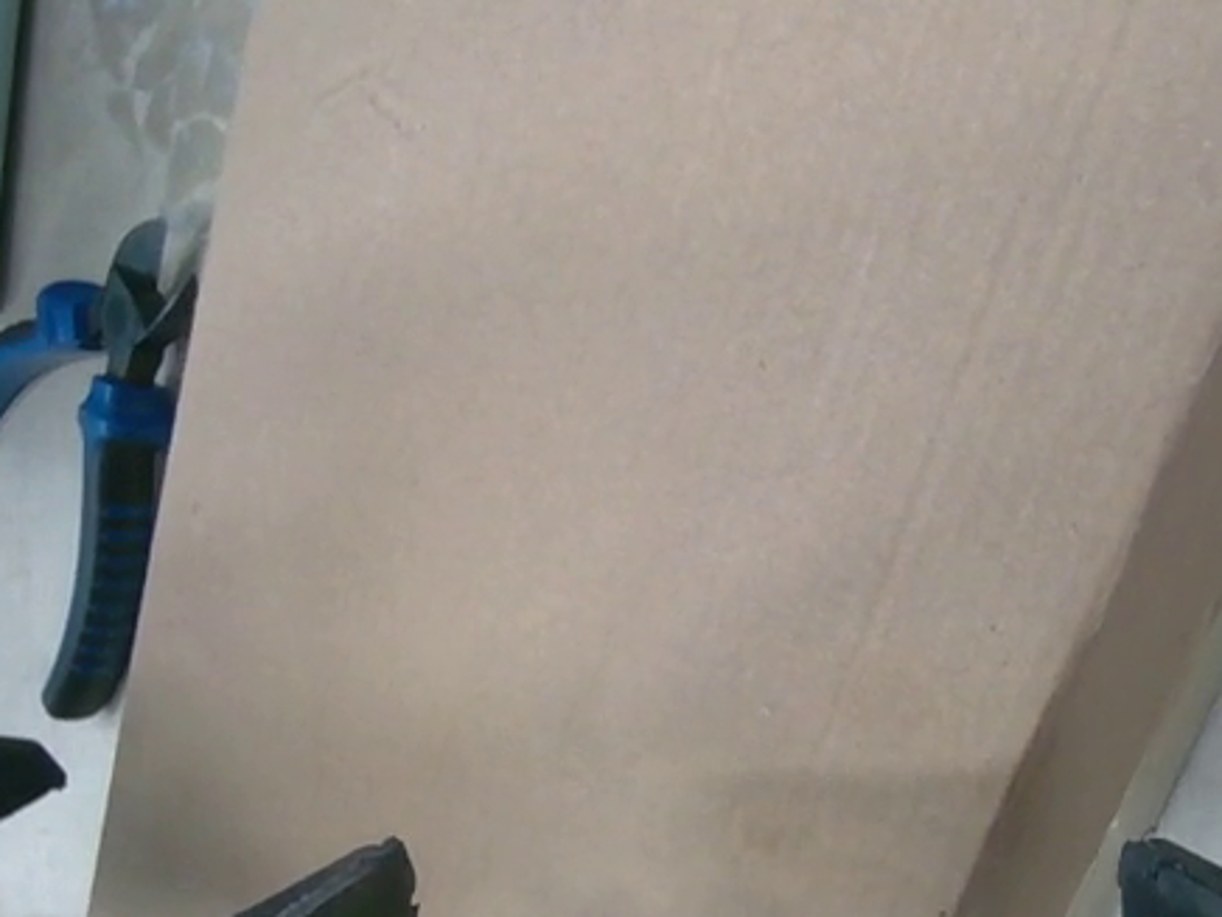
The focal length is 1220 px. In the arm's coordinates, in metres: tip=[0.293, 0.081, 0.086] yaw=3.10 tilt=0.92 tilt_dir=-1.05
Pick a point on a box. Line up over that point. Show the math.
Box: pixel (805, 259)
Where the gripper would land: (816, 812)
Error right in the picture ≈ -0.001 m
Error up in the picture ≈ 0.069 m
Picture right, in the arm's axes = (cos(yaw), sin(yaw)) = (cos(3.10), sin(3.10)) = (-0.999, 0.042)
Picture up, in the arm's axes = (-sin(yaw), cos(yaw)) = (-0.042, -0.999)
Move = error right · picture right + error up · picture up = -0.001 · (-0.999, 0.042) + 0.069 · (-0.042, -0.999) = (-0.002, -0.069) m
New position = tip + move = (0.293, 0.081) + (-0.002, -0.069) = (0.291, 0.012) m
Length of the move = √((-0.002)² + (-0.069)²) = 0.069 m
Lined up to begin with (within 0.02 m)? 0.069 ≥ 0.02, so no
